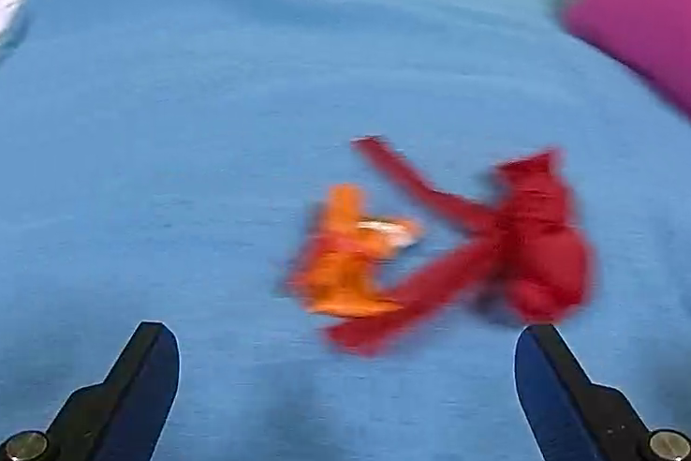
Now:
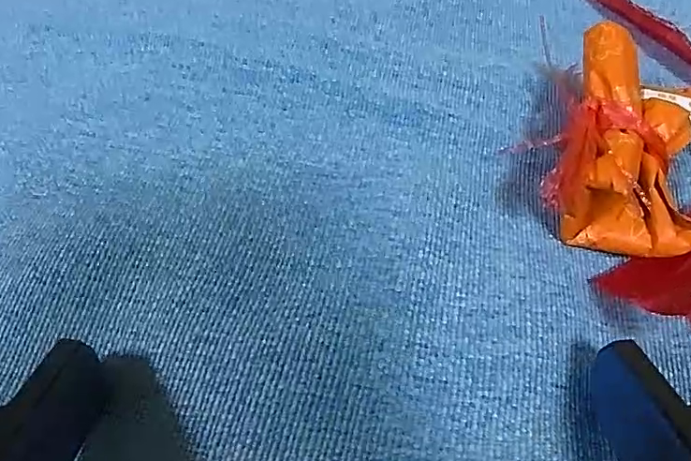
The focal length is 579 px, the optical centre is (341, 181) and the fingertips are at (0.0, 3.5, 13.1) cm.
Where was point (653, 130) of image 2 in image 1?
[365, 247]
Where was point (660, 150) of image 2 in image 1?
[372, 257]
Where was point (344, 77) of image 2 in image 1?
[190, 217]
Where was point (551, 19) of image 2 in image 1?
[331, 167]
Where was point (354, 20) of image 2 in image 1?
[199, 172]
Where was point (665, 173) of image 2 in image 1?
[372, 270]
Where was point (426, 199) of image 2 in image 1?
[234, 290]
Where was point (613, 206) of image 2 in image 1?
[331, 292]
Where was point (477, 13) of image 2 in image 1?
[281, 166]
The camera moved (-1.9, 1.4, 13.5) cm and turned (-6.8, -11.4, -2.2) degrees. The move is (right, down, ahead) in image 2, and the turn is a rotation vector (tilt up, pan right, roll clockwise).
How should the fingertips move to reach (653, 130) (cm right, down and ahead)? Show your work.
Match in image 1: (365, 247)
Lens distortion: too large to triangulate
Depth by eye ≈ 14.0 cm
Right of the camera ≈ 8.4 cm
Down from the camera ≈ -1.4 cm
From the fingertips = (right, down, depth) - fingertips = (8.4, -1.4, 14.0) - (0.0, 3.5, 13.1) = (8.4, -4.9, 0.9) cm
If I closed now, would that point be between the fingertips? no
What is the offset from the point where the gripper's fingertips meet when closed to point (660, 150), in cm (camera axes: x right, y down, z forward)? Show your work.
Match in image 1: (372, 257)
Lens distortion: too large to triangulate
Depth by eye ≈ 13.9 cm
Right of the camera ≈ 8.6 cm
Down from the camera ≈ -0.8 cm
From the fingertips = (right, down, depth) - fingertips = (8.6, -0.8, 13.9) - (0.0, 3.5, 13.1) = (8.6, -4.3, 0.8) cm
If I closed now, would that point be between the fingertips? no
